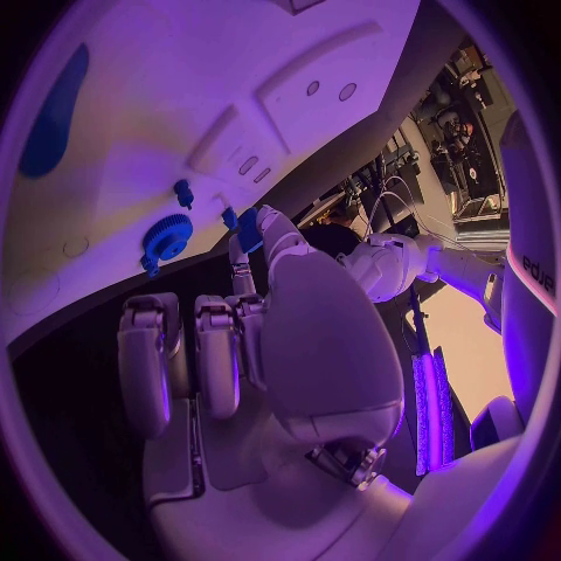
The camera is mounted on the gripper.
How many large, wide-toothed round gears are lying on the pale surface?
There is one large round gear.
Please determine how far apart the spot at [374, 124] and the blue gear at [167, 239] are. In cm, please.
39.2 centimeters.
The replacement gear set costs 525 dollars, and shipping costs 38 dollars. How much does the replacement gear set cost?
525 dollars
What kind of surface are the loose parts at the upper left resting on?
They are resting on a pale, smooth tabletop or board lit with a purple tint.
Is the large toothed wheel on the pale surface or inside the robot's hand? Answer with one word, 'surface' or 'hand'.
Surface
